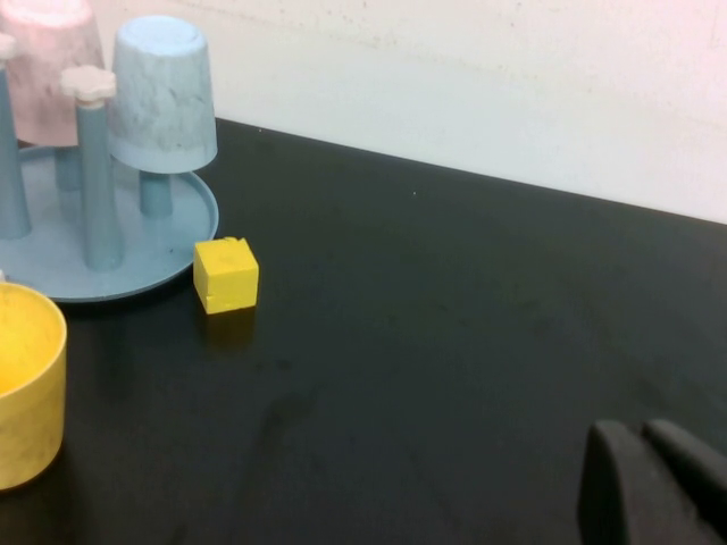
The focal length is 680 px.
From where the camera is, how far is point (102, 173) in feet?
1.39

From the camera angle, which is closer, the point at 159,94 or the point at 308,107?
the point at 159,94

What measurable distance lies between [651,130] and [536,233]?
138 millimetres

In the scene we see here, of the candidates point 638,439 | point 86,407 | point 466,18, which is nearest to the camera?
point 638,439

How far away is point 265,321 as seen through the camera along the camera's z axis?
467 millimetres

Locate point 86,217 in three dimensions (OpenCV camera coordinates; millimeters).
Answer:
(-171, -40, 442)

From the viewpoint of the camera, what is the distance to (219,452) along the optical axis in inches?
15.31

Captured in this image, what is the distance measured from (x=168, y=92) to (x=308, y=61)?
220mm

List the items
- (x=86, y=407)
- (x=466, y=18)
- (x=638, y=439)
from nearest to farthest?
1. (x=638, y=439)
2. (x=86, y=407)
3. (x=466, y=18)

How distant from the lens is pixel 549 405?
0.46 m

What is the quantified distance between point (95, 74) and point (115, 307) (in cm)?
14.8

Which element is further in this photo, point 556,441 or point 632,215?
point 632,215

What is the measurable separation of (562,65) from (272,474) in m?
0.42

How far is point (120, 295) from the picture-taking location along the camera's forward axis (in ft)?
1.49

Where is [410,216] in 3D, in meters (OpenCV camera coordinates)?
(0.048, -0.055, 0.583)

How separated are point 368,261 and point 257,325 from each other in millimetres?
112

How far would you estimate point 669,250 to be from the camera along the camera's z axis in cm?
61.3

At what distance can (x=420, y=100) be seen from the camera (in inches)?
24.46

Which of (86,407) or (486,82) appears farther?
(486,82)

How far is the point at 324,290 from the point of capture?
0.50m

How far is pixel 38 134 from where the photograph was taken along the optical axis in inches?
17.72

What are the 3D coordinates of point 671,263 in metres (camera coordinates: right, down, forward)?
(0.275, -0.014, 0.599)

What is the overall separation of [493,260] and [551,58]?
0.18 meters
